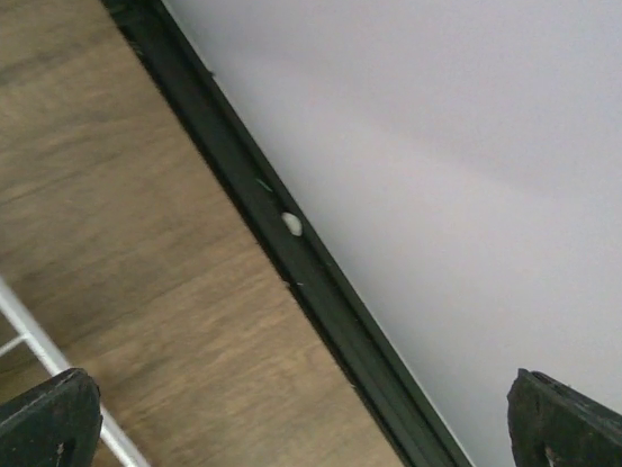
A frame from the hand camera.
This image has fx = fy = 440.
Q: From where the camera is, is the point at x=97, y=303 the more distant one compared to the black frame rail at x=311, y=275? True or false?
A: false
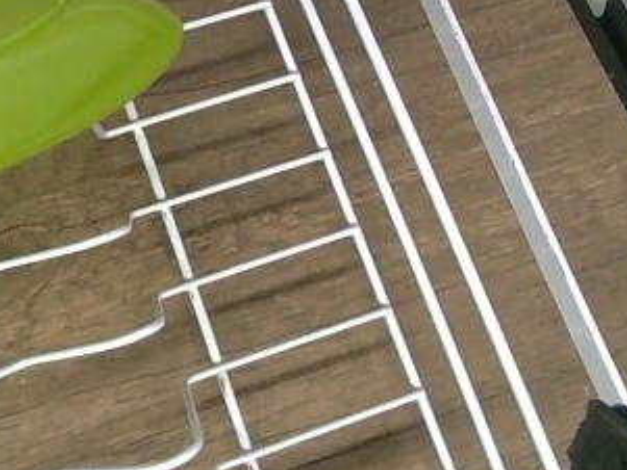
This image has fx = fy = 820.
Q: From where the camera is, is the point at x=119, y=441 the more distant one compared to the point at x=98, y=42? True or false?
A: true
